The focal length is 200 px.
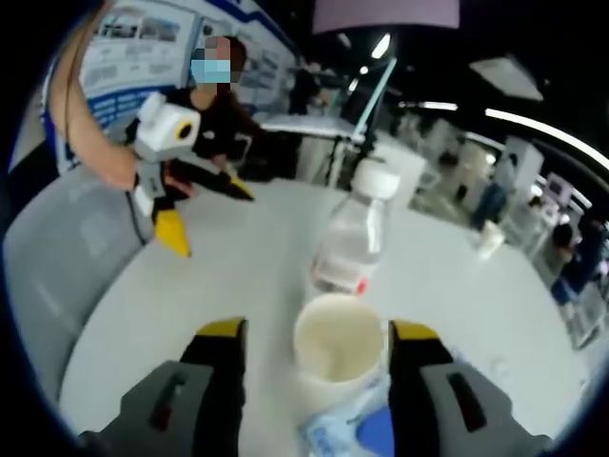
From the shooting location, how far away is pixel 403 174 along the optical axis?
1.75 metres

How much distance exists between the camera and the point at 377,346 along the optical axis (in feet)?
0.41

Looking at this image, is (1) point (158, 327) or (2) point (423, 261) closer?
(1) point (158, 327)

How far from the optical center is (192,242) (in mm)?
276

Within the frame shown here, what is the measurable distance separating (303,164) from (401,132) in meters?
3.17

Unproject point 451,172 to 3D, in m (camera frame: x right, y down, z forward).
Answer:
(3.085, -1.349, 3.657)

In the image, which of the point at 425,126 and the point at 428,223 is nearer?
the point at 428,223

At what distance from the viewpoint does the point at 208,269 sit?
243 millimetres

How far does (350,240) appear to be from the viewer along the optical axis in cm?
14.5

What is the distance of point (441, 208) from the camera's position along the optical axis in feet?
9.10

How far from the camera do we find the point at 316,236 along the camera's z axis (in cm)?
35.0

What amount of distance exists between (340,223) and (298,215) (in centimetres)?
25.0

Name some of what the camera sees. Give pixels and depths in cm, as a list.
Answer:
- paper cup (338, 347): 12.8 cm

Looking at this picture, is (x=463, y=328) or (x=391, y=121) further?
(x=391, y=121)

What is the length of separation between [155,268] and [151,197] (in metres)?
0.10

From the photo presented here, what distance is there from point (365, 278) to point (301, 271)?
13.3cm

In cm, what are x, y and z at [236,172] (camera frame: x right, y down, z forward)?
(-20.2, -15.5, 48.0)

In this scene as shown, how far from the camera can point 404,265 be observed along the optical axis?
1.088ft
